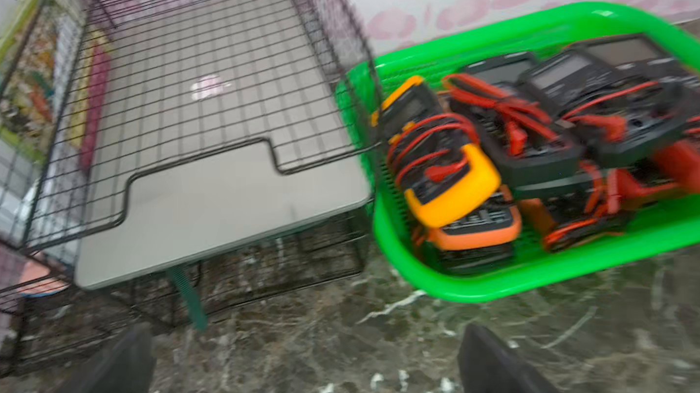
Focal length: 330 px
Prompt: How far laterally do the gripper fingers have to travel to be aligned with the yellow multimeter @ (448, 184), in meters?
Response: 0.112 meters to the right

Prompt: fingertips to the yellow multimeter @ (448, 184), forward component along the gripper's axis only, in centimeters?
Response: 15.3 centimeters

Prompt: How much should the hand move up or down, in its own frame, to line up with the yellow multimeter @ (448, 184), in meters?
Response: 0.043 meters down

